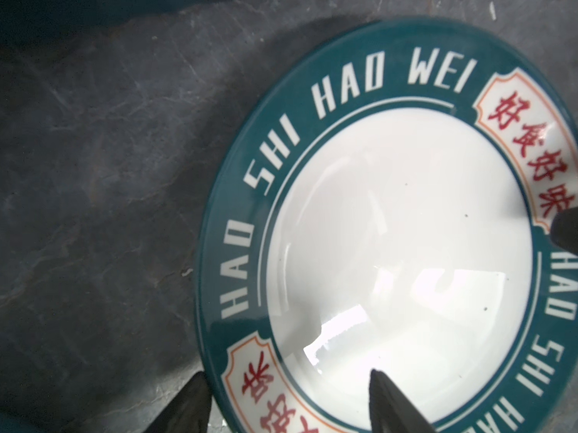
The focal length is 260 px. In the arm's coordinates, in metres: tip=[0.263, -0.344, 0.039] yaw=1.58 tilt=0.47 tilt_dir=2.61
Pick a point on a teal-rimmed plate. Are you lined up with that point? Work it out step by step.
Teal-rimmed plate: pixel (405, 166)
Where the gripper would land: (278, 360)
Error right in the picture ≈ 0.060 m
Error up in the picture ≈ 0.078 m
Picture right, in the arm's axes = (cos(yaw), sin(yaw)) = (cos(1.58), sin(1.58)) = (-0.009, 1.000)
Picture up, in the arm's axes = (-sin(yaw), cos(yaw)) = (-1.000, -0.009)
Move = error right × picture right + error up × picture up = 0.060 × (-0.009, 1.000) + 0.078 × (-1.000, -0.009) = (-0.079, 0.059) m
Target = tip + move = (0.263, -0.344) + (-0.079, 0.059) = (0.184, -0.285) m
Length of the move = √((-0.079)² + 0.059²) = 0.099 m
Lined up (within 0.02 m)? 0.099 ≥ 0.02, so no
